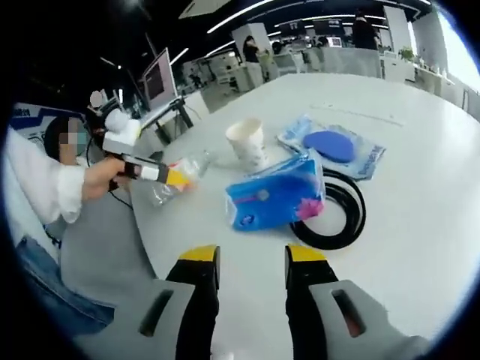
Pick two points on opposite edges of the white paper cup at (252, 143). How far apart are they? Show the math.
True span ≈ 5.4 cm
Edge pixels: (234, 150), (264, 140)
Span in the image = √((264 − 234)² + (150 − 140)²) = 32 px
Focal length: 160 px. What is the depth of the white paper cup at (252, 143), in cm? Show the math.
Distance = focal length × true span ÷ span in the image = 160 × 5.4 ÷ 32 = 27.0 cm
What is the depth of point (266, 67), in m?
3.03
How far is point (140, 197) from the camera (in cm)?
38.0
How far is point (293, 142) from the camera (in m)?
0.32
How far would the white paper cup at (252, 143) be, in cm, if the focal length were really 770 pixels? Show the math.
Distance = focal length × true span ÷ span in the image = 770 × 5.4 ÷ 32 = 129.9 cm
